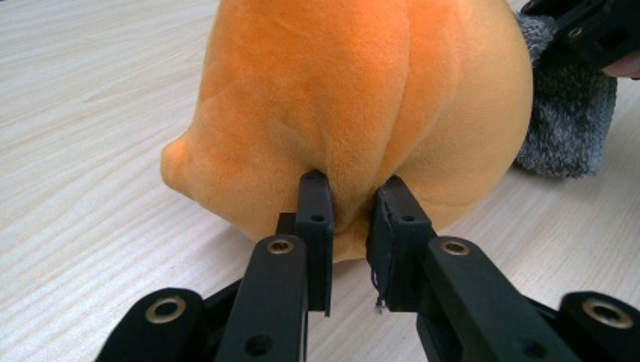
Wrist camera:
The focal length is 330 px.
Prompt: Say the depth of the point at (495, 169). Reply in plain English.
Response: The point at (495, 169) sits 0.110 m from the camera.

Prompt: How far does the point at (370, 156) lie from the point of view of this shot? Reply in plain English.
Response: The estimated depth of the point at (370, 156) from the camera is 0.086 m.

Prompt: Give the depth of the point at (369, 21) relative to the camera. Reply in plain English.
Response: Along the camera's viewing axis, the point at (369, 21) is 0.091 m out.

